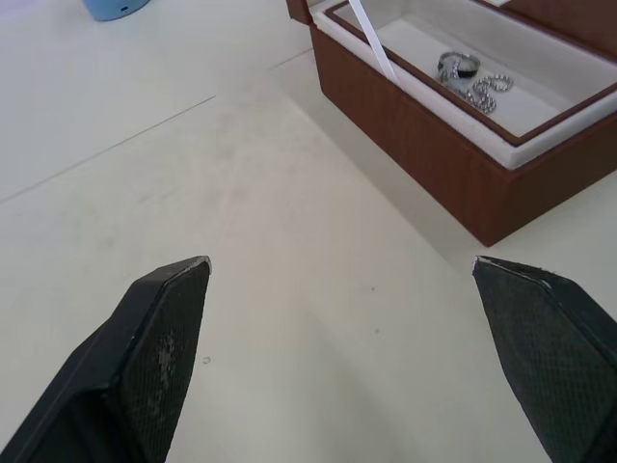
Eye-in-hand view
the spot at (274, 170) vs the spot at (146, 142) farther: spot at (146, 142)
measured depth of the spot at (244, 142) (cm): 27.2
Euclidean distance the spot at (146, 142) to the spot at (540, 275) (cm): 29.6
